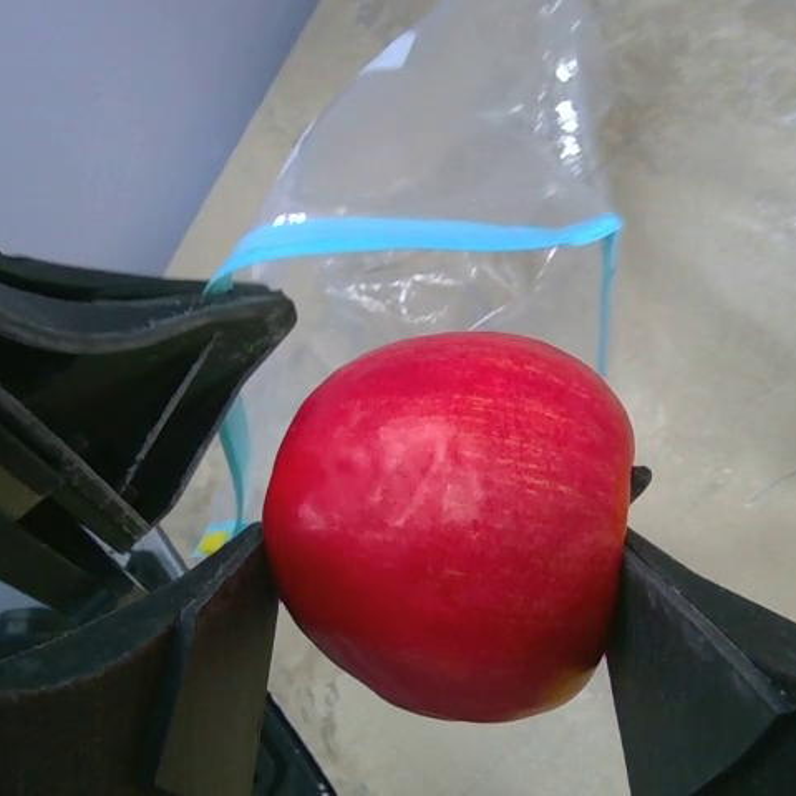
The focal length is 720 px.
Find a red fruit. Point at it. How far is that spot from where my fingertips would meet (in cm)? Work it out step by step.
Where the fingertips would meet: at (440, 535), depth ≈ 14.8 cm
Red fruit: at (448, 498), depth ≈ 11.2 cm
Ahead = object depth − fingertip depth = 11.2 − 14.8 = -3.6 cm
Right of the fingertips ≈ 0.2 cm
Down from the fingertips ≈ -1.2 cm
Straight-line distance = √(ahead² + right² + down²) = √((-3.6)² + 0.2² + (-1.2)²) = 3.8 cm
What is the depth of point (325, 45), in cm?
52.8
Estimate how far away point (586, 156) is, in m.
0.385
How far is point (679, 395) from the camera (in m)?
0.331
